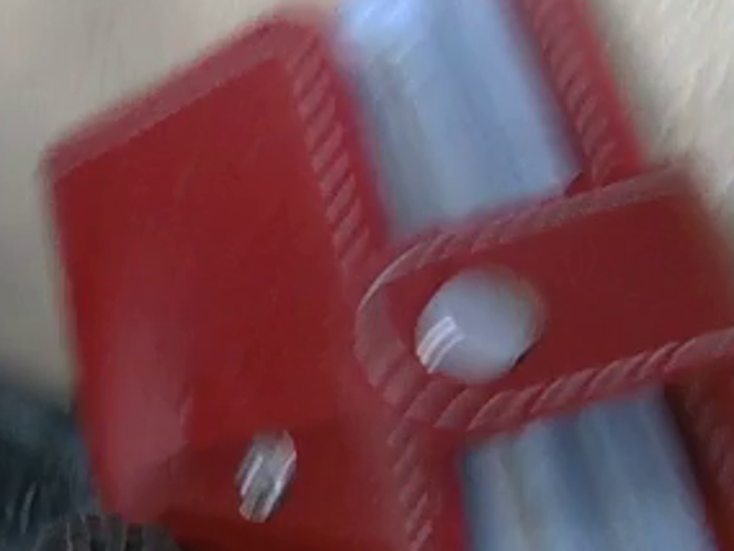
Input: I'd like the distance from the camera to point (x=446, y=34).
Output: Close to 0.148 meters.
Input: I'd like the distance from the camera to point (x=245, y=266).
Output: Close to 0.138 meters.
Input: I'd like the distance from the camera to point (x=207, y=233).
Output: Close to 0.142 meters.
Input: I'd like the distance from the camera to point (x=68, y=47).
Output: Close to 0.199 meters.
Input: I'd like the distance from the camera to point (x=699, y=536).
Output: Close to 0.129 meters.
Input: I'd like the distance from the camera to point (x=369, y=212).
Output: Close to 0.130 meters.
